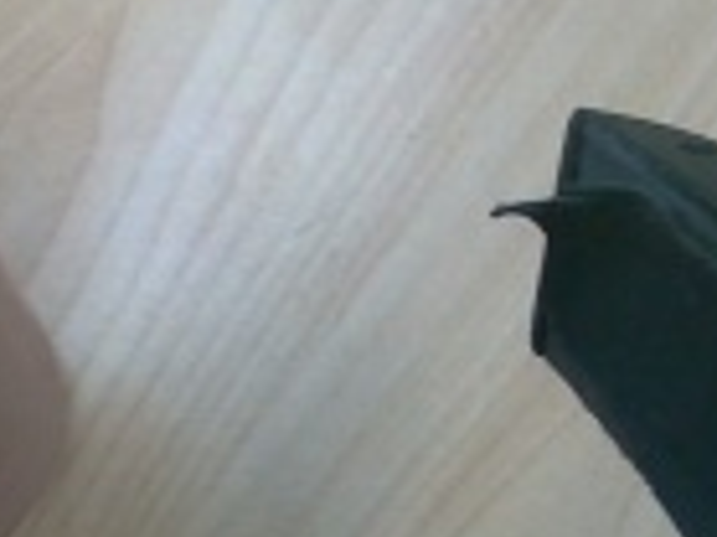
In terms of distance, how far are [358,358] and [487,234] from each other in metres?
0.03

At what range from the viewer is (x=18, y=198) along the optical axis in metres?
0.23

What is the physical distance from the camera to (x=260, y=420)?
8.08 inches

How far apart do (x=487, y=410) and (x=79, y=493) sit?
7.3 centimetres

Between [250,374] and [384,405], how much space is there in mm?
24

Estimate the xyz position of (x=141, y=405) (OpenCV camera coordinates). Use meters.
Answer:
(-0.040, 0.026, 0.208)

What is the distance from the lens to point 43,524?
0.654 feet

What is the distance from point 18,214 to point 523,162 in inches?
3.95

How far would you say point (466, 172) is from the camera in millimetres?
223

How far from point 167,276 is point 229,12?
63 mm

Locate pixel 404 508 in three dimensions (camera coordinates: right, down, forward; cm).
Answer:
(0.7, 4.0, 19.8)

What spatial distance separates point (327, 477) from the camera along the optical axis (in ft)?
0.66

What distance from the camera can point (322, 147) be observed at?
0.23 meters

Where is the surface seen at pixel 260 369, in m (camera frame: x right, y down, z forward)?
(-0.018, 0.018, 0.209)

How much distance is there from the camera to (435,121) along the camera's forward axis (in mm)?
228

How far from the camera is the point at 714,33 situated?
231 mm

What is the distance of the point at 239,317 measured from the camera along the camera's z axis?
0.21 m
